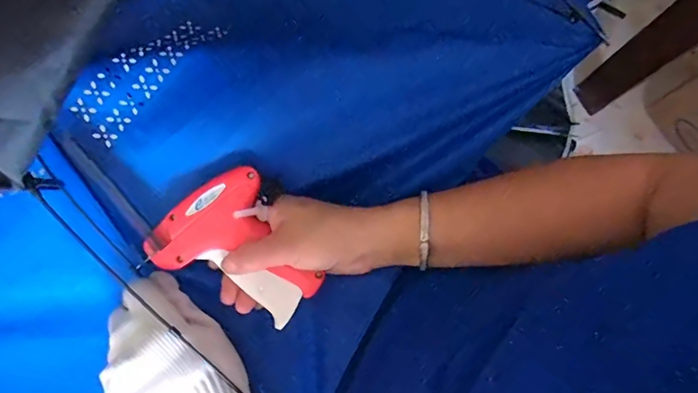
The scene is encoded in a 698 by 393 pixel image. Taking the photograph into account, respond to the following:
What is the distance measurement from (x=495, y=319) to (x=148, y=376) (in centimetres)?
25.5

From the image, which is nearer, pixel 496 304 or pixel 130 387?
pixel 130 387

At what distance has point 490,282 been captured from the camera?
0.352 metres

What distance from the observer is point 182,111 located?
1.153 feet

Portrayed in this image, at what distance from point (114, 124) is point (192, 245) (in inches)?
4.35

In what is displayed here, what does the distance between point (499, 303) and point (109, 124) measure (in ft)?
1.091

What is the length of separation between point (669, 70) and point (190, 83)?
0.715m

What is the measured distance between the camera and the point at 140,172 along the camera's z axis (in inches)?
13.57

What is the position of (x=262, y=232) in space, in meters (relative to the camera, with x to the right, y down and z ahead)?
(-0.067, 0.028, 0.341)

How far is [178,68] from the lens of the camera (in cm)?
34.5

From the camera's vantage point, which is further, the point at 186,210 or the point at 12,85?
the point at 186,210

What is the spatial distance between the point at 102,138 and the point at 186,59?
8.7 cm

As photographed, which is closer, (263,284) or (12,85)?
(12,85)

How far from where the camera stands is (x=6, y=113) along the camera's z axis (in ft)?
0.774

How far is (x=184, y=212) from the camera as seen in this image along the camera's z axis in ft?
1.104

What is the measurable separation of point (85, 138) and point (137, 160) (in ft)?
0.127

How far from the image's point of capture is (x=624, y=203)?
31.9 centimetres

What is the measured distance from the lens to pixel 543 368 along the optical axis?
1.084 ft

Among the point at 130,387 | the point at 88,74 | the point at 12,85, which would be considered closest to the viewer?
the point at 12,85

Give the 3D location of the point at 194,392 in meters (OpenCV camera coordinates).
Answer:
(-0.104, 0.131, 0.298)

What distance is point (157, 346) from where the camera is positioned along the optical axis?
29.3 cm

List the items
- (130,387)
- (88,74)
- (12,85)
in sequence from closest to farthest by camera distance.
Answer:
(12,85) → (130,387) → (88,74)

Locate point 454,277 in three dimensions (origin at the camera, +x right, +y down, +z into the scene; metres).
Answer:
(0.086, 0.066, 0.360)
